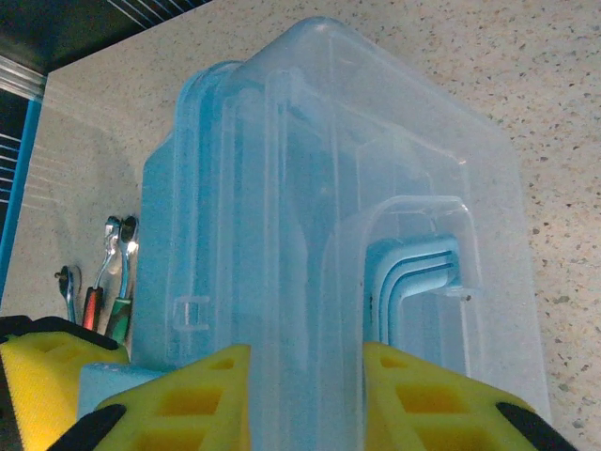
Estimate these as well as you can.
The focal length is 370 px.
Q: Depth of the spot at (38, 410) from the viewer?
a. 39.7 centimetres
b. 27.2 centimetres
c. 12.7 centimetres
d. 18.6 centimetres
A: c
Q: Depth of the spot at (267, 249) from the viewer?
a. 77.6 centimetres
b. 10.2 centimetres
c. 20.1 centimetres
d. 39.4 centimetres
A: b
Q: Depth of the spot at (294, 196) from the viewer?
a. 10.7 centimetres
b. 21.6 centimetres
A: a
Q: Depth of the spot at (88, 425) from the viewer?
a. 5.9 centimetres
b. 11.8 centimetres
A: a
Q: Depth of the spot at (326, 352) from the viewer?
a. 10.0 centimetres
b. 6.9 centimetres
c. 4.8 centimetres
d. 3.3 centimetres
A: a
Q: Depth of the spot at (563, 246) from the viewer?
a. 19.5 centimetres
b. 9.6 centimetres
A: a
